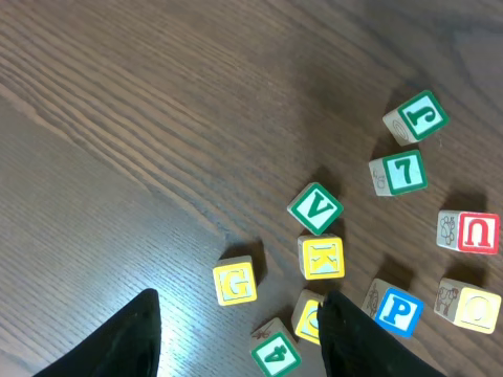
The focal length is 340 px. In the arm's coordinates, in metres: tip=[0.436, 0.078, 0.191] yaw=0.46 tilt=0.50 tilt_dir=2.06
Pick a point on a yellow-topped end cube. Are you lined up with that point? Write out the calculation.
Yellow-topped end cube: pixel (233, 270)
Going straight down, the gripper lands at: (239, 239)
Offset right in the image ≈ -0.005 m
Offset up in the image ≈ -0.021 m
Image right, in the arm's axes = (cos(yaw), sin(yaw)) = (cos(0.46), sin(0.46)) = (0.896, 0.444)
Image up, in the arm's axes = (-sin(yaw), cos(yaw)) = (-0.444, 0.896)
Move = offset right × image right + offset up × image up = -0.005 × (0.896, 0.444) + (-0.021) × (-0.444, 0.896) = (0.005, -0.021) m
Goal = tip + move = (0.436, 0.078) + (0.005, -0.021) = (0.441, 0.057) m
Distance to move = √(0.005² + (-0.021)²) = 0.022 m
Lined up (within 0.02 m)? 0.022 ≥ 0.02, so no
